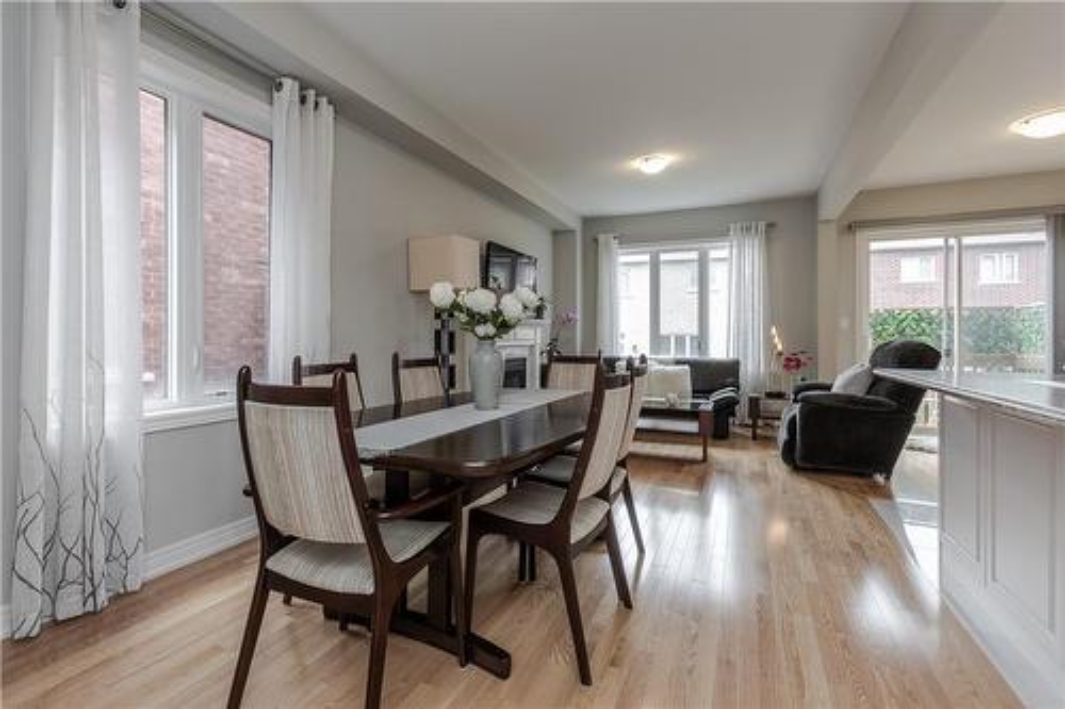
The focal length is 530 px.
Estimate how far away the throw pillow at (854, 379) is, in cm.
414.8
